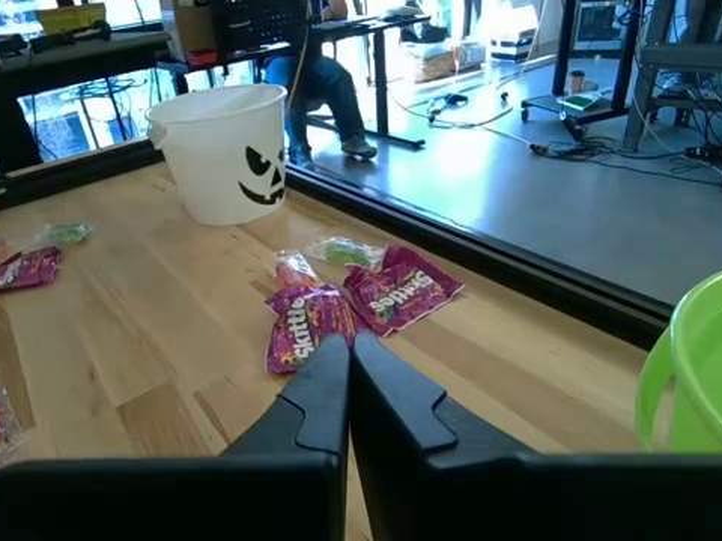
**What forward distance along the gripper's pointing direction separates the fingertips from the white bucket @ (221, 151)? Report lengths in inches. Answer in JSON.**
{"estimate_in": 14.9}

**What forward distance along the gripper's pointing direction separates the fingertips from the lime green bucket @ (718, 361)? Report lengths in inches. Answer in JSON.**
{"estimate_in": 2.0}

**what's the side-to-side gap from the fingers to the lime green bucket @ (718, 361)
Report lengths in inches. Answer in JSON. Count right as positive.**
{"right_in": 5.2}

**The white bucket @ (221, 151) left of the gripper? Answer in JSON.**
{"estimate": true}

